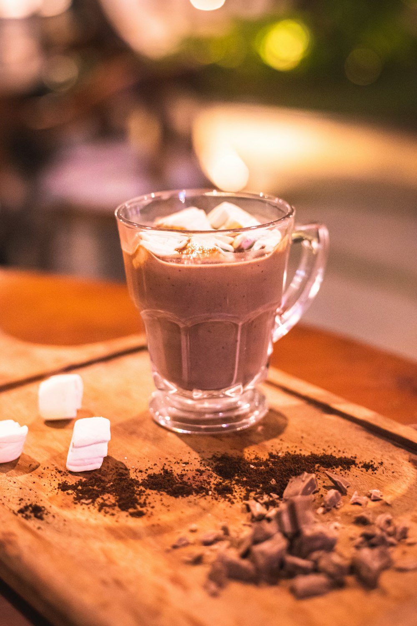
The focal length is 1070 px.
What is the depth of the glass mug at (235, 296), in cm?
50.2
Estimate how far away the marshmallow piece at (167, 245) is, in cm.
47.7
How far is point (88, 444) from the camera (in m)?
0.46
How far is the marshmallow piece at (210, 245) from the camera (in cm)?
47.1
